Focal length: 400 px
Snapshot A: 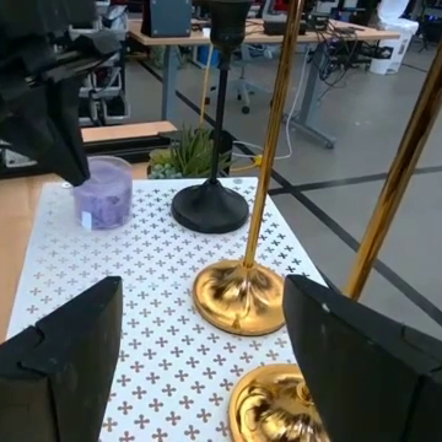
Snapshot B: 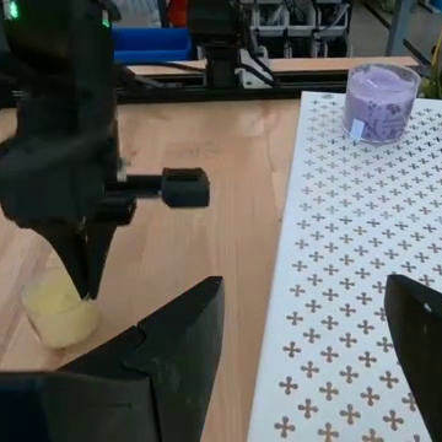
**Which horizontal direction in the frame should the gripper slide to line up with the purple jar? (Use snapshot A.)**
left

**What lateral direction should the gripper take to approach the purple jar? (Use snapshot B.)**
right

